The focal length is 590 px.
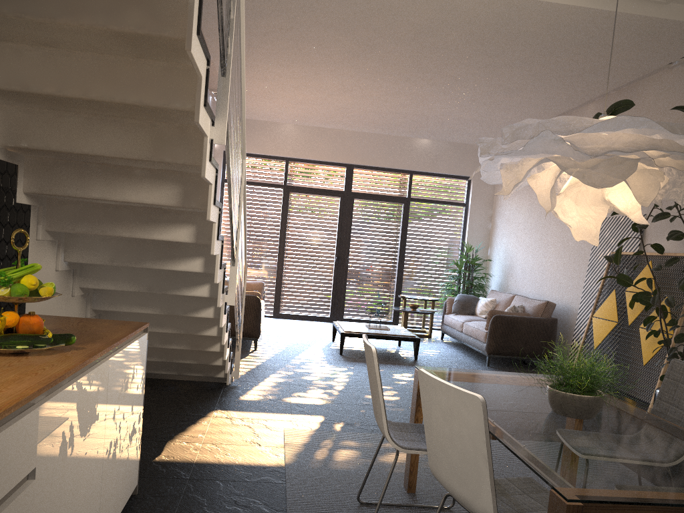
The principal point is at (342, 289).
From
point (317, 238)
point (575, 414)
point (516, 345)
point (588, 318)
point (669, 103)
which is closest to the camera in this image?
point (575, 414)

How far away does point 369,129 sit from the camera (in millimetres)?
10022

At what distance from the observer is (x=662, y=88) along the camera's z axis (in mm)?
6274

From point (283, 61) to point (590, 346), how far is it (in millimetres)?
4766

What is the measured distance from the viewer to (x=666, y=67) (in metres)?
6.11

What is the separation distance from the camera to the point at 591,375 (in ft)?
8.15

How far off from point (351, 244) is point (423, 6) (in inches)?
244

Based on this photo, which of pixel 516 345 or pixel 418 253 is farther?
pixel 418 253

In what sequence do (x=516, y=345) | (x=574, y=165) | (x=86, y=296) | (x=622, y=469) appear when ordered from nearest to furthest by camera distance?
1. (x=622, y=469)
2. (x=574, y=165)
3. (x=86, y=296)
4. (x=516, y=345)

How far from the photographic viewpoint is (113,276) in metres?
3.68

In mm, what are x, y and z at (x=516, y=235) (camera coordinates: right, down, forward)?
(2893, -891, 9834)

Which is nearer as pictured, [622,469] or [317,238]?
[622,469]

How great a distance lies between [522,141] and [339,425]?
9.35ft

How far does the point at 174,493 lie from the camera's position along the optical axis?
3072 mm

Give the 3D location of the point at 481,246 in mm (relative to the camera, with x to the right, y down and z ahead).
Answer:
(2609, -800, 11026)

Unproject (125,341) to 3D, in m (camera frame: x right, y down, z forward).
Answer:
(-0.96, 0.23, 2.62)

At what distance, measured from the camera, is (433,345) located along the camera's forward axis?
9.14m

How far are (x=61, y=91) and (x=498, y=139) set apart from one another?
65.9 inches

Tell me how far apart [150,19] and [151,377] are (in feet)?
13.5

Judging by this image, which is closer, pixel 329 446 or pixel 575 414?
pixel 575 414

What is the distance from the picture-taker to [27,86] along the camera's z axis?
2181 mm

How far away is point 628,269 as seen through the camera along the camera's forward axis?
646cm

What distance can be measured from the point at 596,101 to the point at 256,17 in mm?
4580
